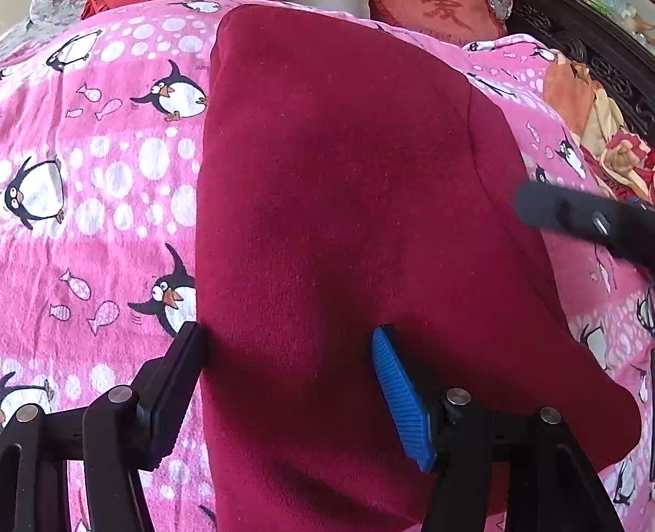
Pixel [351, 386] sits 0.11 m from the camera.
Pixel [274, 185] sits 0.12 m from the camera.
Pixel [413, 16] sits 0.60 m from the camera.
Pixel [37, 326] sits 0.13 m from the camera.
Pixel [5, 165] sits 0.14 m from the camera.
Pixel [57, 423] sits 0.06 m from the camera.
